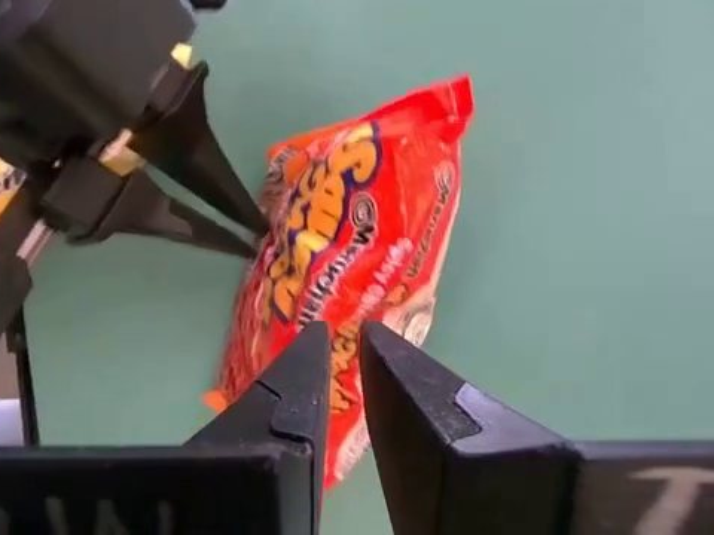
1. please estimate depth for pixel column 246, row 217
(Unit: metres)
0.218 metres
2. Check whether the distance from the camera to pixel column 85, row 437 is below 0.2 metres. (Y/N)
N
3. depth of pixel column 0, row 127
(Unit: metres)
0.144 metres
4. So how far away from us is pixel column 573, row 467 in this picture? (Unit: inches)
1.5 inches
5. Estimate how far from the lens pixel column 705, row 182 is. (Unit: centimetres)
18.3 centimetres
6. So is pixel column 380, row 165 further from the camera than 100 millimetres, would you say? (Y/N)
Y
